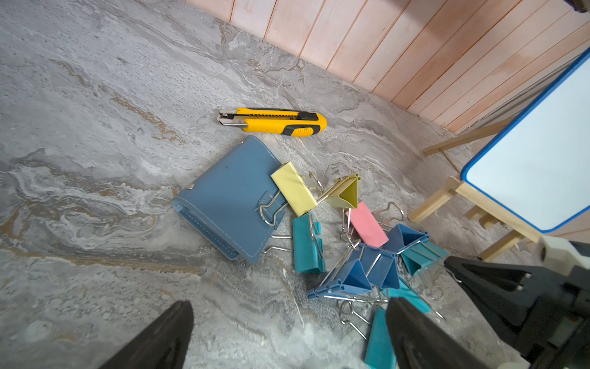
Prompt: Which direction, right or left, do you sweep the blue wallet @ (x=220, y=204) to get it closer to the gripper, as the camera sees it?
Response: Right

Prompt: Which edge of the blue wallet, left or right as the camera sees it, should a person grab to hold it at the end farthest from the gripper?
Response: Left

